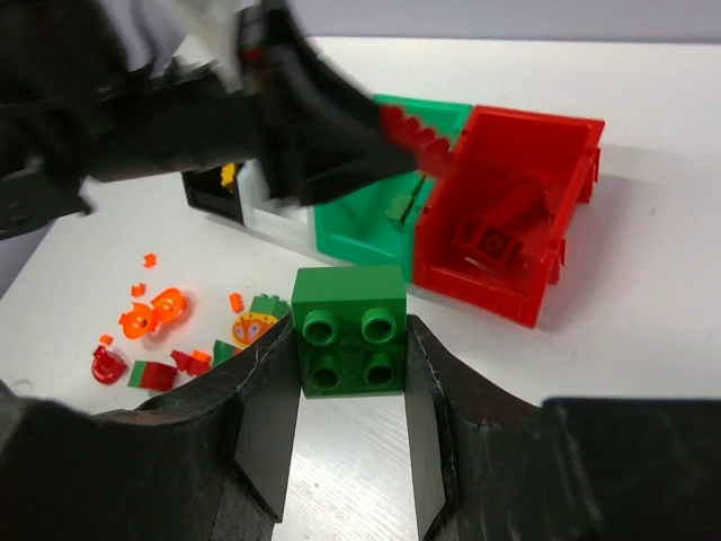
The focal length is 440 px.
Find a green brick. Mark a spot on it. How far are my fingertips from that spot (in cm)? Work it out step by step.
Where the fingertips would meet: pixel (353, 323), depth ~ 14.9 cm
Green brick: pixel (349, 309), depth ~ 12.2 cm
Ahead = object depth - fingertip depth = 12.2 - 14.9 = -2.7 cm
Right of the fingertips ~ 0.0 cm
Down from the fingertips ~ -0.7 cm
Straight-line distance = sqrt(ahead**2 + right**2 + down**2) = sqrt((-2.7)**2 + 0.0**2 + (-0.7)**2) = 2.8 cm
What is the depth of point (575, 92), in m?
0.484
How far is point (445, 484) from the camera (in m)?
0.060
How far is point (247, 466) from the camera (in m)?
0.079
